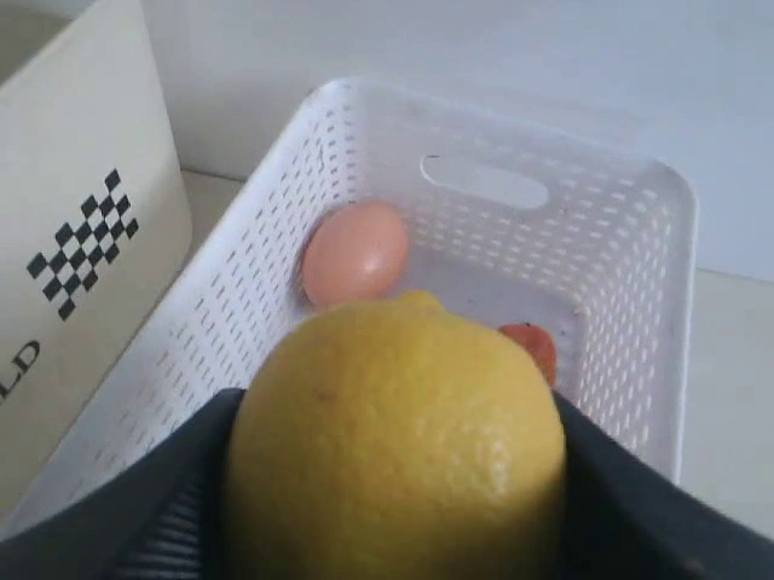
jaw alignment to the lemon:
0 cm right, then 3 cm up
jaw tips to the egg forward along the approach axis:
14 cm
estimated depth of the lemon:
8 cm
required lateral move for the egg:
left
